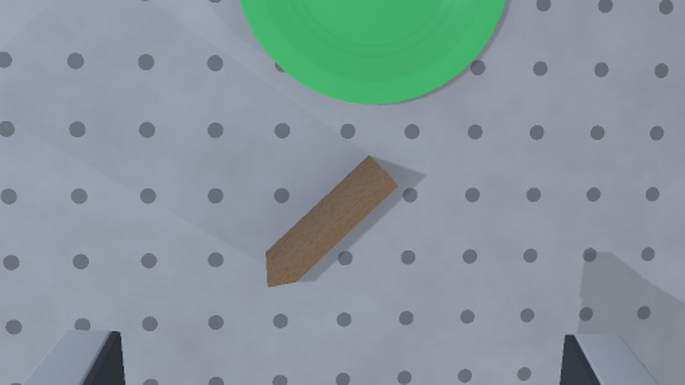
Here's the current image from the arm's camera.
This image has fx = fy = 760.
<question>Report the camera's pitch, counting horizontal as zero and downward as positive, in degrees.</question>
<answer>77</answer>
